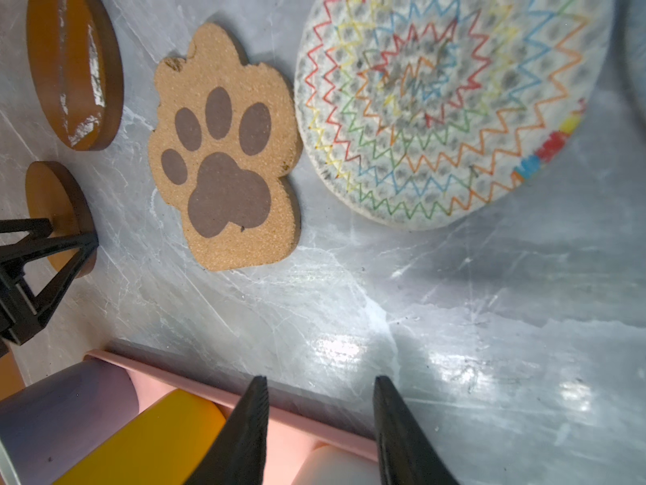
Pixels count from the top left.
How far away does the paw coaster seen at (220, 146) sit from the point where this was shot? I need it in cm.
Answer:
14.9 cm
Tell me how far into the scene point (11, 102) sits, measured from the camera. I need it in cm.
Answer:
27.8 cm
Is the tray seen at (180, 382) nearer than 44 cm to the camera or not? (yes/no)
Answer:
yes
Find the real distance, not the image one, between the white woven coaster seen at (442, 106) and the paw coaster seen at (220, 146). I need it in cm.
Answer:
11.3 cm
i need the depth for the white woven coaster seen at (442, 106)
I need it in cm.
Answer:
9.6 cm
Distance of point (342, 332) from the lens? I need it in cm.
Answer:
14.8 cm
